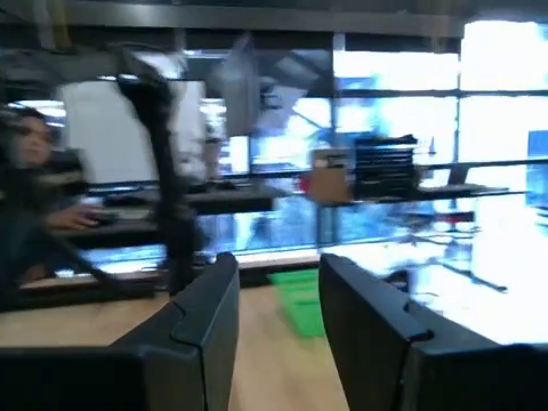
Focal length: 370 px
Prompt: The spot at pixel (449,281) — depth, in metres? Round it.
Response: The spot at pixel (449,281) sits about 3.22 metres away.

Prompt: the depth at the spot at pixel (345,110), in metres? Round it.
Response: It's about 3.99 metres away.

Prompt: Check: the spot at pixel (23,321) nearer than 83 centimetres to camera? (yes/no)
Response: yes

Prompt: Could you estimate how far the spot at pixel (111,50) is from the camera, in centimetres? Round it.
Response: 54 centimetres, roughly.

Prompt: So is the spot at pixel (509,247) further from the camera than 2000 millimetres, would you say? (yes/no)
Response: yes

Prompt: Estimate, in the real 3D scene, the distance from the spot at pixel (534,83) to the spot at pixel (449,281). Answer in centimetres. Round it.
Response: I'd say 284 centimetres.

